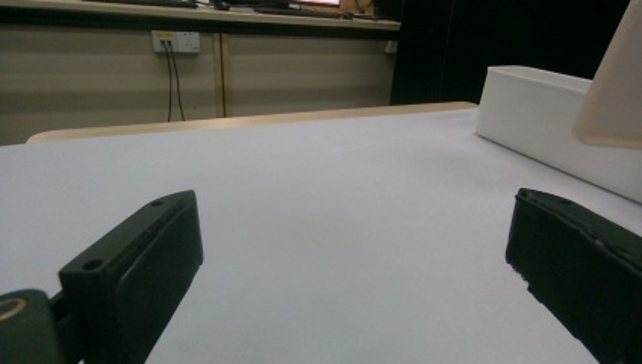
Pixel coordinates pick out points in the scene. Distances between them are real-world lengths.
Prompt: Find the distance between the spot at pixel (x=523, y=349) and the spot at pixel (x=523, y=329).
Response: 1.5 centimeters

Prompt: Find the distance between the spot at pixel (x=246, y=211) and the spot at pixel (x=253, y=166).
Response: 8.0 centimeters

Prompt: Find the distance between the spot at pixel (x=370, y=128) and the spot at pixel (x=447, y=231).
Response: 23.1 centimeters

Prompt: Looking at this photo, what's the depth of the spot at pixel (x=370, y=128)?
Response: 46.9 centimeters

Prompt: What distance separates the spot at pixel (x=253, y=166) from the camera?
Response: 34.1 centimeters

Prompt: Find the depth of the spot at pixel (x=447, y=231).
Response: 27.5 centimeters

